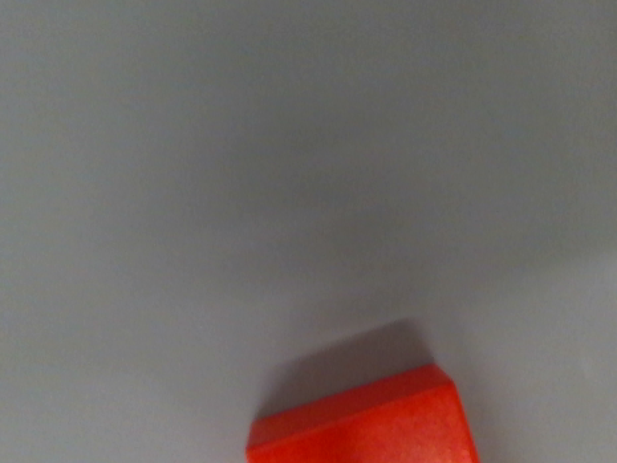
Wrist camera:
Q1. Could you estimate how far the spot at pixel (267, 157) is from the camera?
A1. 17.7 centimeters

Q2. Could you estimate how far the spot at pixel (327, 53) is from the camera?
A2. 17.7 centimeters

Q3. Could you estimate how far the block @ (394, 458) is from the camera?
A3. 16.1 centimeters

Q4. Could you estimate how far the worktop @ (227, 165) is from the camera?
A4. 17.7 centimeters

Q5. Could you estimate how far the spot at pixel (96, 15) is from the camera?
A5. 17.5 centimeters

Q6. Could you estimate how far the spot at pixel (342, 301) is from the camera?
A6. 17.9 centimeters

